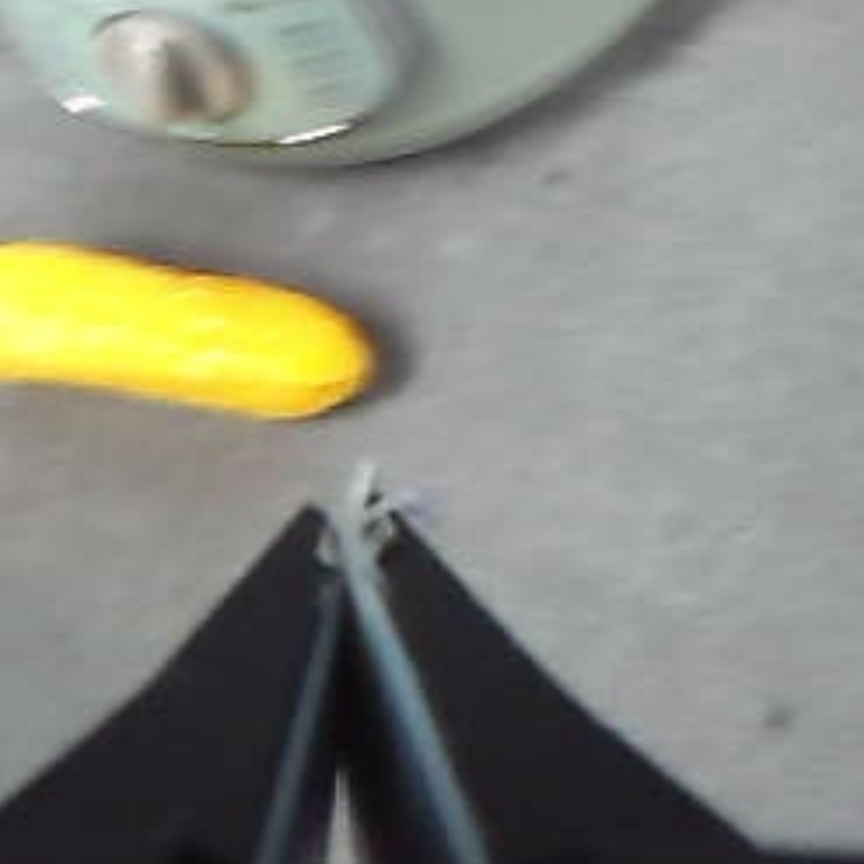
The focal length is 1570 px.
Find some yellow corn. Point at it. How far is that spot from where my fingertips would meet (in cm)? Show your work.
Where the fingertips would meet: at (362, 540), depth ≈ 13.4 cm
Yellow corn: at (29, 309), depth ≈ 44.6 cm
Forward = object depth − fingertip depth = 44.6 − 13.4 = 31.2 cm
Right of the fingertips ≈ -9.5 cm
Down from the fingertips ≈ -0.5 cm
Straight-line distance = √(forward² + right² + down²) = √(31.2² + (-9.5)² + (-0.5)²) = 32.6 cm
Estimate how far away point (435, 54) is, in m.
0.411
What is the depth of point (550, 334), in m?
0.431
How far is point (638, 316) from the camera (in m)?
0.425
